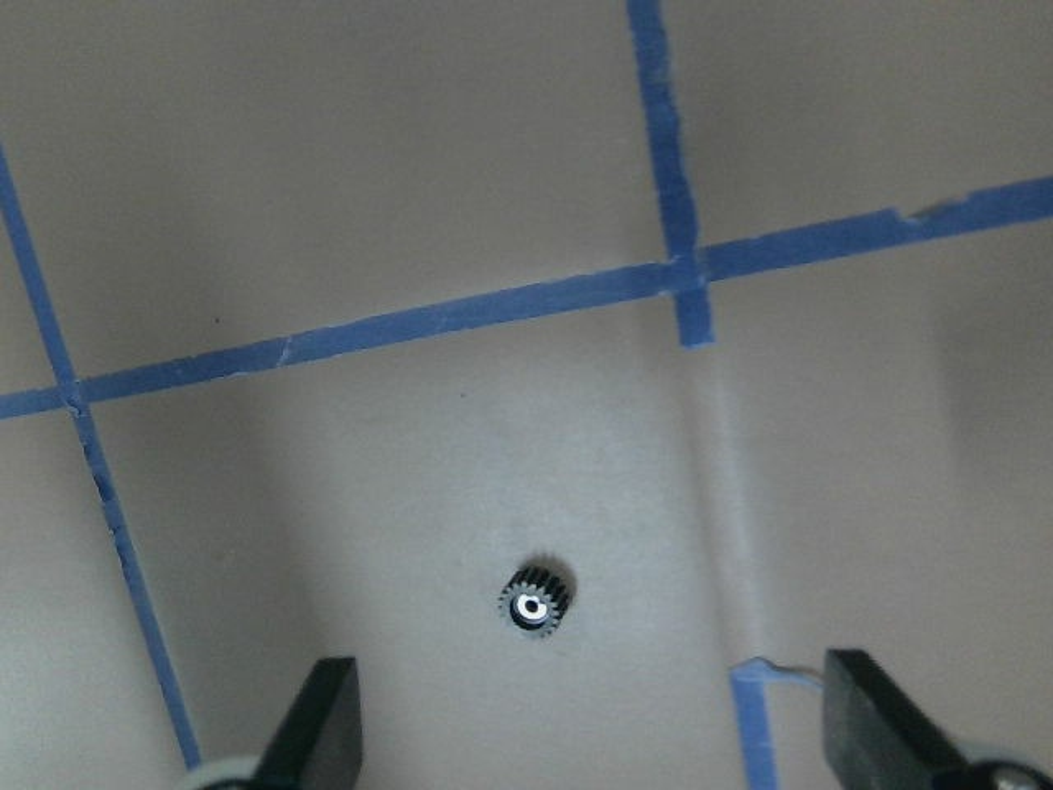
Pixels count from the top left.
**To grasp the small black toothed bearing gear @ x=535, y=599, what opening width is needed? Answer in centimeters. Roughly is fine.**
2

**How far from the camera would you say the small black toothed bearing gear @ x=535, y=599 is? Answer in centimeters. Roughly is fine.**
25

